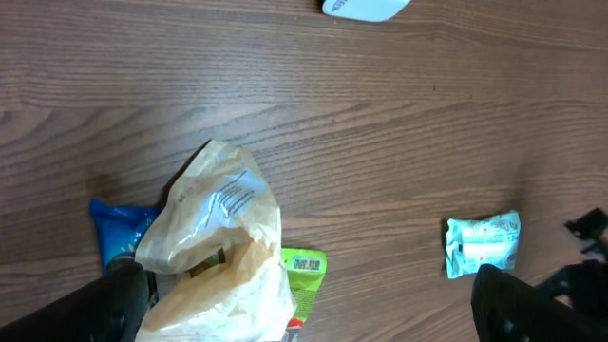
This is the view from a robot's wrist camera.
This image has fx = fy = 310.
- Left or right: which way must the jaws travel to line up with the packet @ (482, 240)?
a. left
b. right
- b.
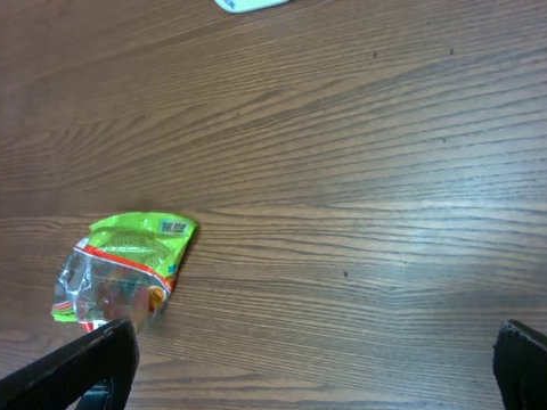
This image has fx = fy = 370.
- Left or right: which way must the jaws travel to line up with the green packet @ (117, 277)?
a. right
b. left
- b.
